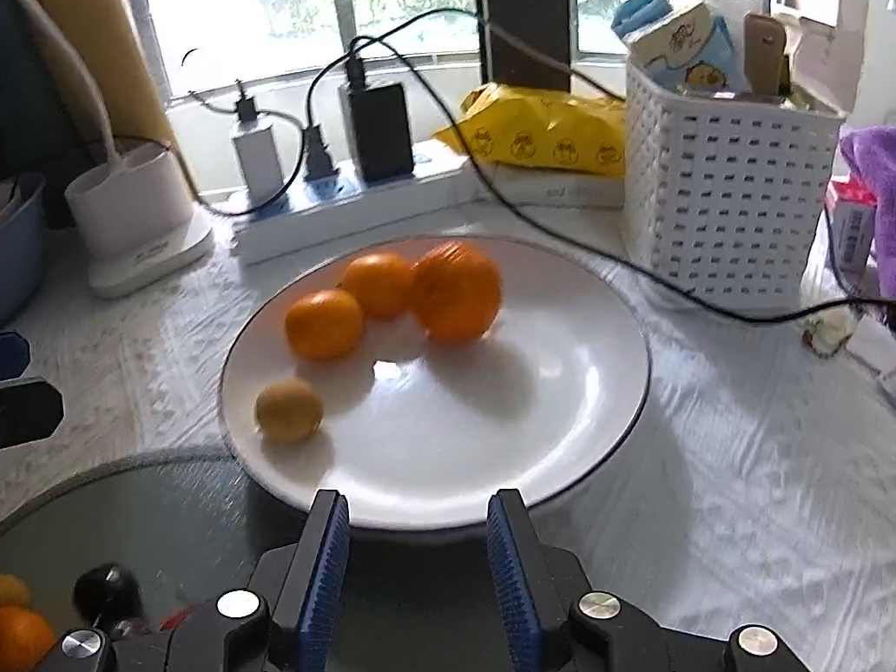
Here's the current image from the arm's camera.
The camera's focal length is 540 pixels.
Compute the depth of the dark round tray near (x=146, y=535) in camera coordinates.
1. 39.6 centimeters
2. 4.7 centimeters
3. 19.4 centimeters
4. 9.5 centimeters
3. 19.4 centimeters
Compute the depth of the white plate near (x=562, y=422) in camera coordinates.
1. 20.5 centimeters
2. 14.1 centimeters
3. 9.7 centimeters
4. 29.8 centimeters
1. 20.5 centimeters
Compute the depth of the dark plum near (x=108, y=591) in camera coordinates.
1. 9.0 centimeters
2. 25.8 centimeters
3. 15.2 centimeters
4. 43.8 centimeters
3. 15.2 centimeters
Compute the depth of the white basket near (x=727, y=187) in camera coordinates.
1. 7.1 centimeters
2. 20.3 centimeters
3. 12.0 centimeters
2. 20.3 centimeters
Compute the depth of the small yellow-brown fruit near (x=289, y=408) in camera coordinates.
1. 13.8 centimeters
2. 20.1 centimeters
2. 20.1 centimeters
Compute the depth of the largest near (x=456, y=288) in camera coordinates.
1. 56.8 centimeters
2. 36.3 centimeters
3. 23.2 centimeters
3. 23.2 centimeters
